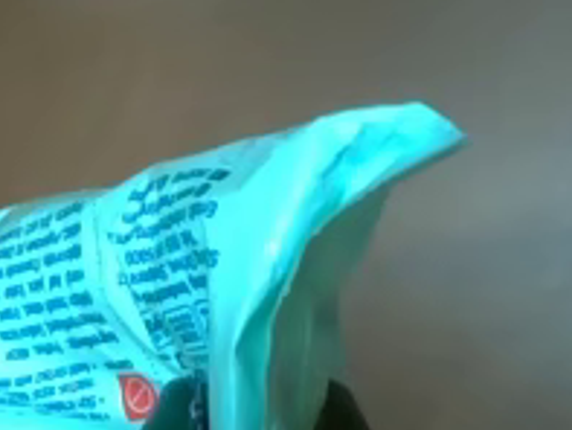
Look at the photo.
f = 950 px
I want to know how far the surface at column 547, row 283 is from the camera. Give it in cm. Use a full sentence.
The camera is separated from the surface at column 547, row 283 by 29.3 centimetres.
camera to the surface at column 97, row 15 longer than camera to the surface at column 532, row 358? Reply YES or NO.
YES
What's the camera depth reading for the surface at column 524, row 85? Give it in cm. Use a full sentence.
The distance between the lens and the surface at column 524, row 85 is 30.4 centimetres.
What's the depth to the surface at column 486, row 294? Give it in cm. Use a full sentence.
The surface at column 486, row 294 is at a depth of 29.7 centimetres.
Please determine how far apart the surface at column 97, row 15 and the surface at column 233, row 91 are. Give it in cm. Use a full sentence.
The segment joining the surface at column 97, row 15 and the surface at column 233, row 91 has a length of 6.5 centimetres.
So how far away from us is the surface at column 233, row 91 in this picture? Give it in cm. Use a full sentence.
The surface at column 233, row 91 sits 33.1 centimetres from the camera.
